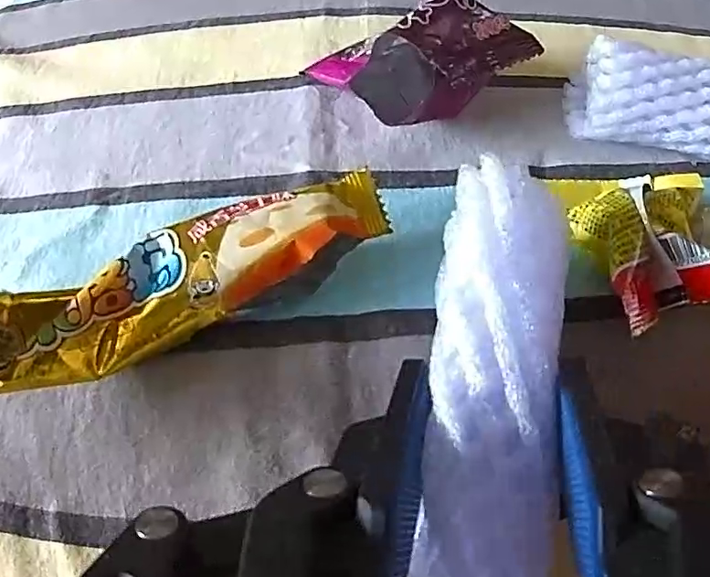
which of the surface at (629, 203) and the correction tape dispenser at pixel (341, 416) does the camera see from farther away I don't see any correction tape dispenser in this image.
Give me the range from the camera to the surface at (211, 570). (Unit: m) About 0.074 m from the camera.
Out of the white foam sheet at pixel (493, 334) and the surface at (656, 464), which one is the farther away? The white foam sheet at pixel (493, 334) is further.
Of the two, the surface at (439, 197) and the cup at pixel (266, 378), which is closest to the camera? This photo doesn't show any cup.
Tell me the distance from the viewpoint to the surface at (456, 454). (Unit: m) The camera is 0.097 m from the surface at (456, 454).
